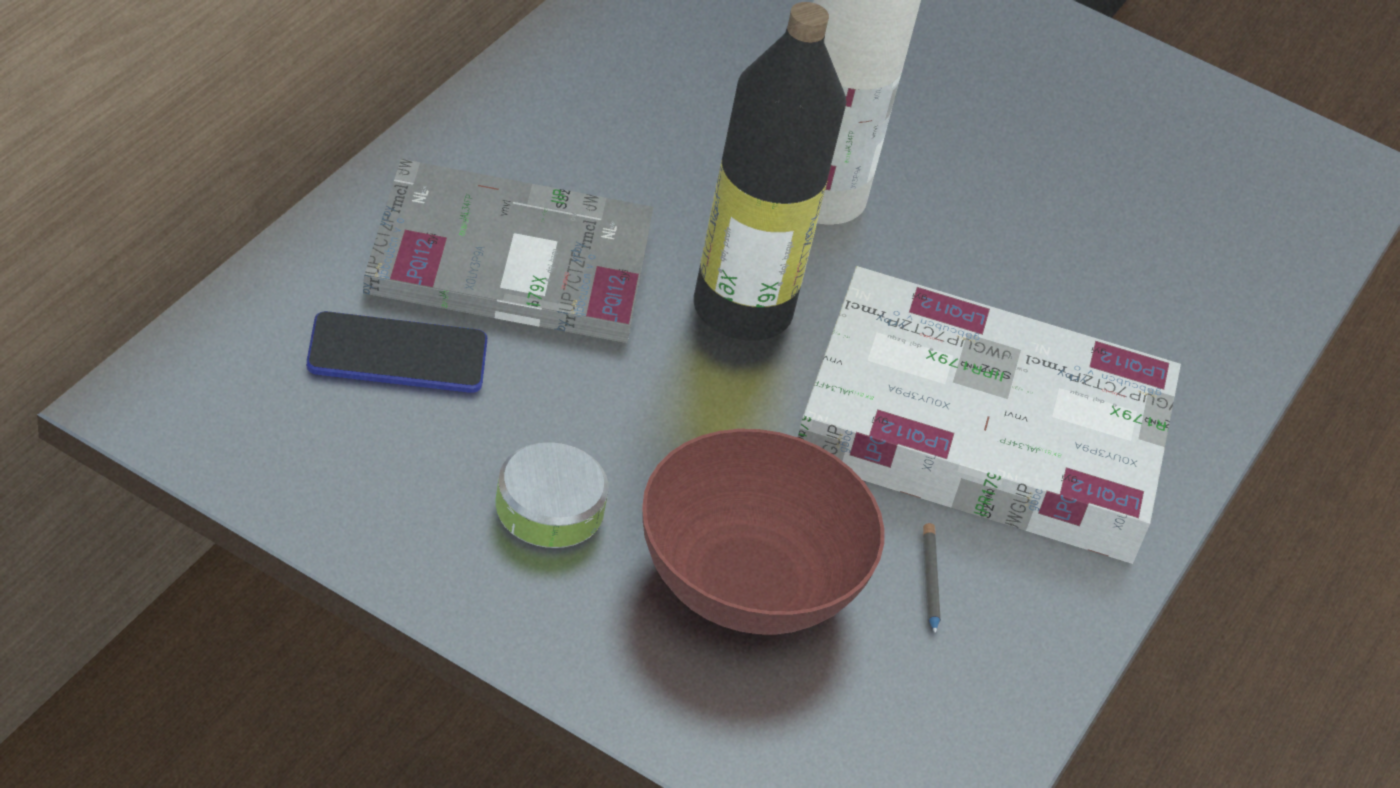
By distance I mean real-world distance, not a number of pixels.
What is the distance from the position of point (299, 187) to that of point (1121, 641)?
38.41 inches

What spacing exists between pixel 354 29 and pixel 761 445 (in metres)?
0.715

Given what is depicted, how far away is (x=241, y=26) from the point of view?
213.0cm

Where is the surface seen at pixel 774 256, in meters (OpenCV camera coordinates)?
(0.061, -0.113, 1.959)

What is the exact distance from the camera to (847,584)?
181.3 cm

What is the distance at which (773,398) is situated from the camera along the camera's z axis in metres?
1.983

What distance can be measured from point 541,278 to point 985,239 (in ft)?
1.390

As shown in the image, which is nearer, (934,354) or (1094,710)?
(1094,710)

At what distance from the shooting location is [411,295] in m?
1.991

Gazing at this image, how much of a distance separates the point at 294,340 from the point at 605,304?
0.849 feet

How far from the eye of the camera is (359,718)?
2.462m

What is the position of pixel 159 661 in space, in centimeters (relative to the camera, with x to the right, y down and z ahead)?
(-55.9, 27.7, 247.4)

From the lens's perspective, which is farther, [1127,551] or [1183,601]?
[1183,601]

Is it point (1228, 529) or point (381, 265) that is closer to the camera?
point (381, 265)

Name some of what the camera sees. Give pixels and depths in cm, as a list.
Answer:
- pen (931, 575): 186.0 cm
- bottle (771, 182): 190.2 cm

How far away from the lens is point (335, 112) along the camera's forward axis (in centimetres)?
236.5

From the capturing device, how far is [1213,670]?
2684 mm

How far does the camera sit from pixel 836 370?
1.944 metres
